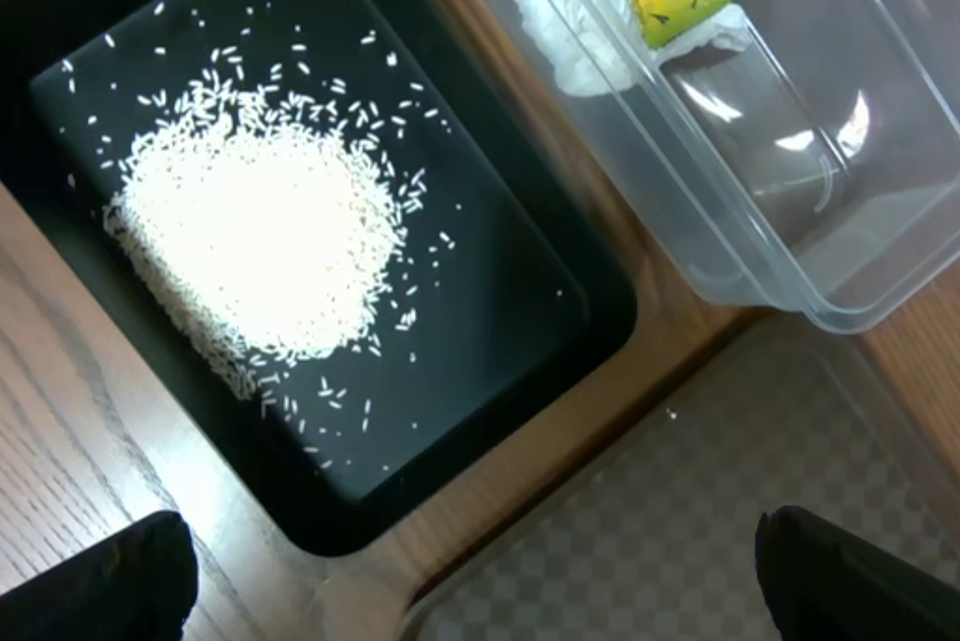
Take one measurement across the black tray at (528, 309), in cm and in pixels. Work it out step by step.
True span ≈ 20.4 cm
Edges: (115, 320), (457, 47)
Apparent span = √((457 - 115)² + (320 - 47)²) = 438 px
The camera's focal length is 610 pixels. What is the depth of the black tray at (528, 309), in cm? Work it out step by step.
Depth = focal length × true span / apparent span = 610 × 20.4 / 438 = 28.4 cm
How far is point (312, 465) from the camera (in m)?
0.293
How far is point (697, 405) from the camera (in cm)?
32.0
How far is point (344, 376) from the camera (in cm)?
29.5
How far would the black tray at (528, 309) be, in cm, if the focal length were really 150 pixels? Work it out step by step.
Depth = focal length × true span / apparent span = 150 × 20.4 / 438 = 7.0 cm
